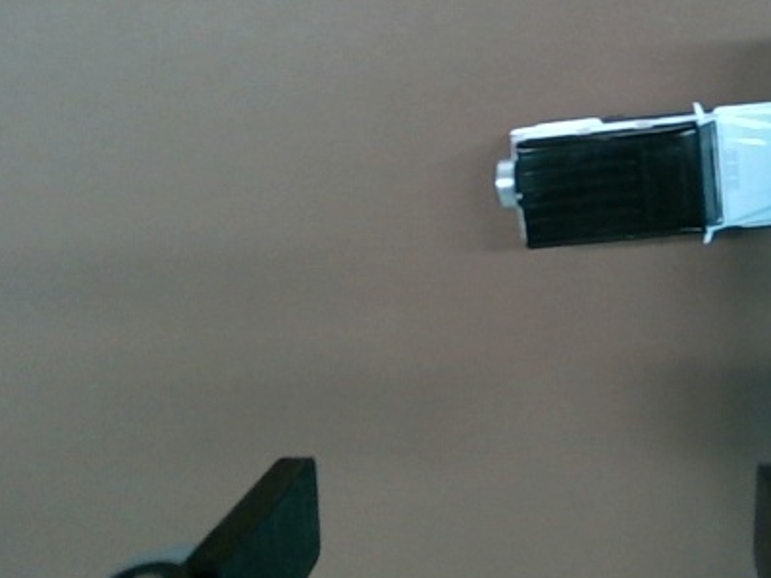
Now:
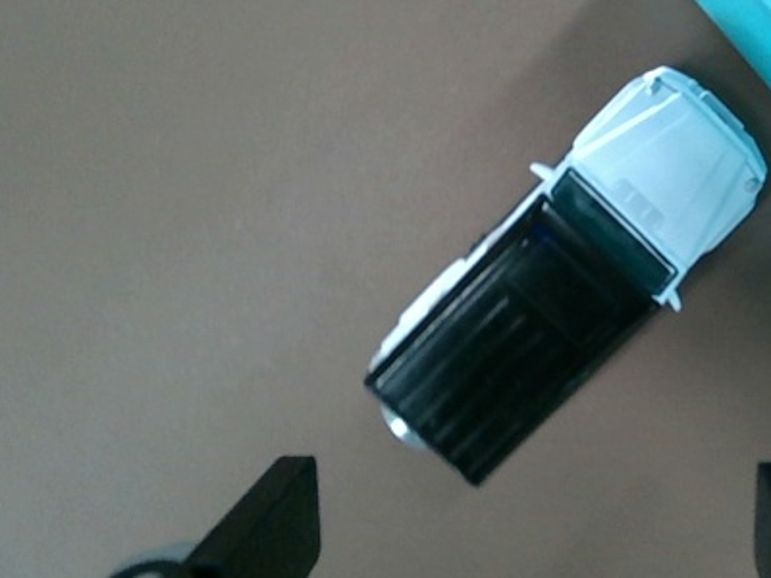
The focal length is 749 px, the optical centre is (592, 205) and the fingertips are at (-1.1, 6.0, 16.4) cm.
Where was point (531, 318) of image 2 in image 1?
[637, 182]
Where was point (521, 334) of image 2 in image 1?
[625, 186]
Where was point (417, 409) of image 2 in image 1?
[533, 182]
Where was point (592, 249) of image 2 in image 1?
[695, 174]
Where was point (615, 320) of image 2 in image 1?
[677, 220]
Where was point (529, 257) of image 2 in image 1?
[663, 150]
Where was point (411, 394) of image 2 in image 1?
[537, 171]
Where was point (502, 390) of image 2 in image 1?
[587, 208]
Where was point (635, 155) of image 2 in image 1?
[751, 143]
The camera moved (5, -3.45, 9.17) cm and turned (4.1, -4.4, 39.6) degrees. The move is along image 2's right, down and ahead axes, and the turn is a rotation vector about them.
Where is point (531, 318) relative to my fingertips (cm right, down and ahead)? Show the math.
In image 1: (637, 182)
Lens distortion: small
Without the rotation = (637, 182) rotated by (-4.1, 4.4, -39.6) degrees = (683, 189)
Parallax in x = 683 - 531 = 152 px
Pixels from centre = 683 - 592 = 91 px
Depth = (focal length × move right - pixels from centre × move ahead) / parallax = (749 × 5 - 91 × 9.17) / 152 = (3745 - 834.47) / 152 = 2910.53 / 152 = 19.1 cm
Right of the camera = (x - centre x) × depth / focal length = (531 - 592) × 19.1 / 749 = -1.6 cm
Down from the camera = (y - centre y) × depth / focal length = (318 - 205) × 19.1 / 749 = 2.9 cm
Offset = (right, down, depth) - fingertips = (-1.6, 2.9, 19.1) - (-1.1, 6.0, 16.4) = (-0.5, -3.1, 2.7) cm
Between the fingers? no
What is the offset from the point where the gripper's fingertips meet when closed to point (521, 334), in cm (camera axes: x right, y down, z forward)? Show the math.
In image 1: (625, 186)
Lens distortion: small
Without the rotation = (625, 186) rotated by (-4.1, 4.4, -39.6) degrees = (676, 200)
Parallax in x = 676 - 521 = 155 px
Pixels from centre = 676 - 592 = 84 px
Depth = (focal length × move right - pixels from centre × move ahead) / parallax = (749 × 5 - 84 × 9.17) / 155 = (3745 - 770.28) / 155 = 2974.72 / 155 = 19.2 cm
Right of the camera = (x - centre x) × depth / focal length = (521 - 592) × 19.2 / 749 = -1.8 cm
Down from the camera = (y - centre y) × depth / focal length = (334 - 205) × 19.2 / 749 = 3.3 cm
Offset = (right, down, depth) - fingertips = (-1.8, 3.3, 19.2) - (-1.1, 6.0, 16.4) = (-0.7, -2.7, 2.8) cm
Between the fingers? no
